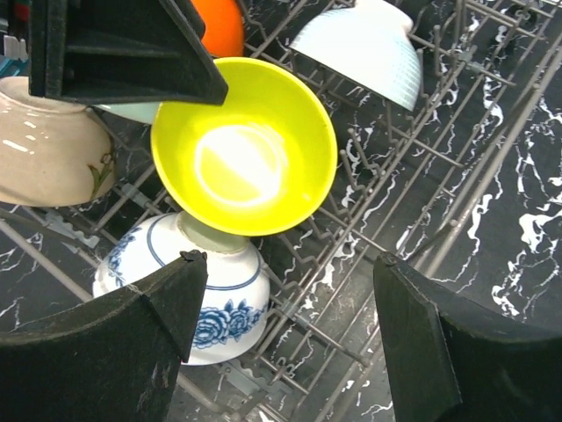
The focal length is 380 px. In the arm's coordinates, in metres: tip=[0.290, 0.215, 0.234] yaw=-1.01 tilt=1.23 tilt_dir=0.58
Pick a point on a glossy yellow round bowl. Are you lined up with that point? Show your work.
Glossy yellow round bowl: at (245, 153)
Where the gripper would land if it went straight down: (308, 316)
Gap right in the image ≈ -0.037 m
Gap up in the image ≈ 0.095 m
Image right, in the arm's axes = (cos(yaw), sin(yaw)) = (cos(-1.01), sin(-1.01)) = (0.532, -0.847)
Image up, in the arm's axes = (-sin(yaw), cos(yaw)) = (0.847, 0.532)
Move = gap right · image right + gap up · image up = -0.037 · (0.532, -0.847) + 0.095 · (0.847, 0.532) = (0.061, 0.082) m
Target = tip + move = (0.290, 0.215) + (0.061, 0.082) = (0.351, 0.297) m
Length of the move = √(0.061² + 0.082²) = 0.102 m
Lined up (within 0.02 m)? 0.102 ≥ 0.02, so no
